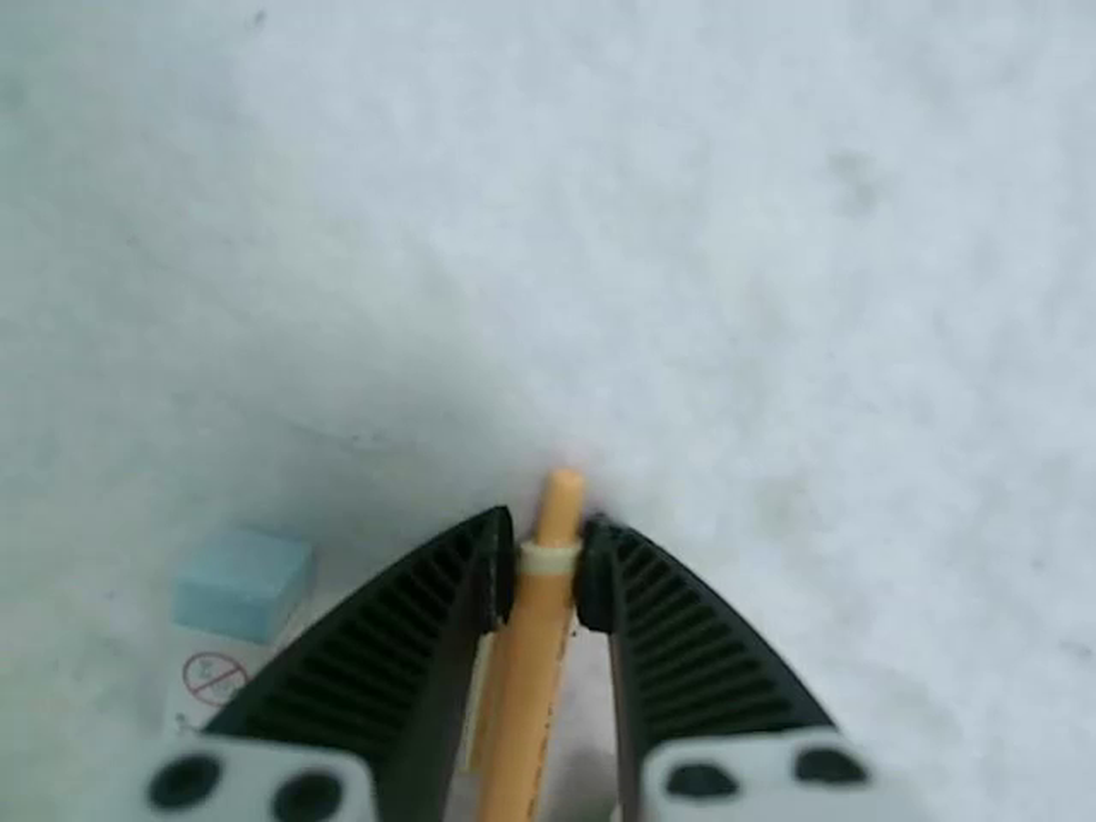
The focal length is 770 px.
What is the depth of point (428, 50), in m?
0.112
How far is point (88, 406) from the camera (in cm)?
13.6
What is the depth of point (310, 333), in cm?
12.9
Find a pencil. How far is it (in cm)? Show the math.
Location: (528, 687)
Opposite edges: (505, 641), (564, 652)
Size in the image = √((564 - 505)² + (652 - 641)²) = 60 px
Physical size ≈ 1.0 cm
Distance = focal length × physical size / size in the image = 770 × 1.0 / 60 = 12.8 cm
